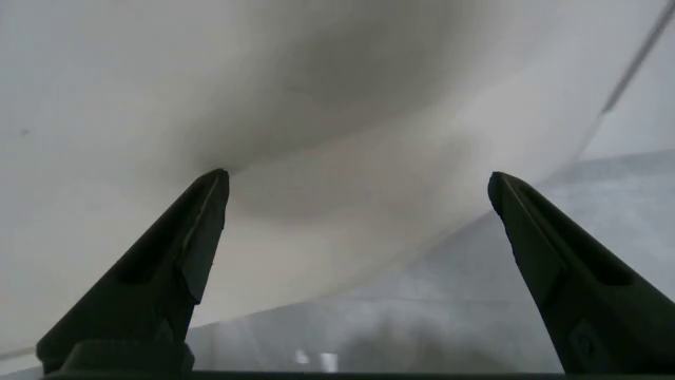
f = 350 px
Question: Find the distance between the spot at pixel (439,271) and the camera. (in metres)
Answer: 0.699

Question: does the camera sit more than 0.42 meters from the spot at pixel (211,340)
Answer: yes

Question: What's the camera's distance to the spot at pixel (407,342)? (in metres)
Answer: 0.703

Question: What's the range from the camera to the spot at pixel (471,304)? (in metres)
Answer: 0.657

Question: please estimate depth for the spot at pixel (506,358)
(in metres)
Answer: 0.612

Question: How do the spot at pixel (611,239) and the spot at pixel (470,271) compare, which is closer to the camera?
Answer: spot at pixel (611,239)

